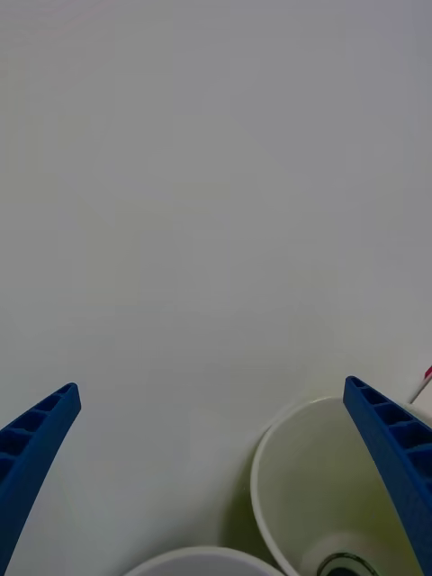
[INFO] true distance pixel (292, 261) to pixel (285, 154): 96 mm
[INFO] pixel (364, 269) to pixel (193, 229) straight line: 246 mm
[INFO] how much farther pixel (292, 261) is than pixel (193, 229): 72 mm
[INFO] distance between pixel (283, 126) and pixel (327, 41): 89 mm
